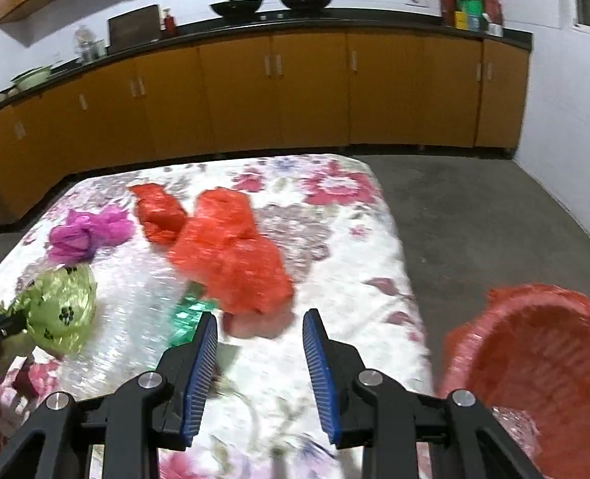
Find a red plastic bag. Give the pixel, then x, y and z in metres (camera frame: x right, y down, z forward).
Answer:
(233,256), at (-0.044, 0.012, 0.223)

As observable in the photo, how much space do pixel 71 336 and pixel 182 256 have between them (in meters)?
0.129

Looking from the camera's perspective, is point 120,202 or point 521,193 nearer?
point 120,202

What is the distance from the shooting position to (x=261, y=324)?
0.252m

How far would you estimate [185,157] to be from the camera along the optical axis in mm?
1727

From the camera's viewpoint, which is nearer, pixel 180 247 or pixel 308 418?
pixel 308 418

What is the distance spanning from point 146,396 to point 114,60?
1.906 metres

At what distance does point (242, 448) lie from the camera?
16.7 centimetres

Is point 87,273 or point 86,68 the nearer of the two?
point 87,273

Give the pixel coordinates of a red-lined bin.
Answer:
(568, 399)

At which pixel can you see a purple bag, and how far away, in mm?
(82, 233), 307 mm

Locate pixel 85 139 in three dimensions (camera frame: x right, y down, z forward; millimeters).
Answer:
(-1311, -650, 1605)

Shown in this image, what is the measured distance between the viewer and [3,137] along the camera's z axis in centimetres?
112.9

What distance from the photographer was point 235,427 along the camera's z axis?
7.09 inches

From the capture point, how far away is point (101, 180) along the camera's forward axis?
50.7cm

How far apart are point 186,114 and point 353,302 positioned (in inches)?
64.13

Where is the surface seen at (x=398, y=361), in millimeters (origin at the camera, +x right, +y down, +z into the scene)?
(79, 90, 213)

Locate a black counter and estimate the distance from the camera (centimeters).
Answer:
(259,22), 132.5 centimeters

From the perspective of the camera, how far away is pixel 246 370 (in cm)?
21.6

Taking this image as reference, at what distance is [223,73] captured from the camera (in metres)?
1.442

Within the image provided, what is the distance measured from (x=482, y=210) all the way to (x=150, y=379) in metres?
1.510
